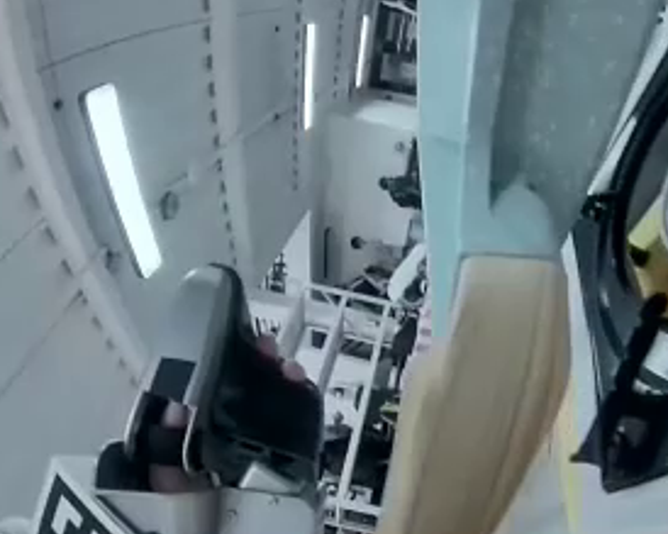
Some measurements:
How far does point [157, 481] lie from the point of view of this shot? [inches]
6.0 in
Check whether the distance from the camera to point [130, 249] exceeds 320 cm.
no
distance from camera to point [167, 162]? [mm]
3049 mm
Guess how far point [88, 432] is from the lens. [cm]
242.8 cm
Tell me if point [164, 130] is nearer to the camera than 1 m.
no
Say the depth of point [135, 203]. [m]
2.228 m
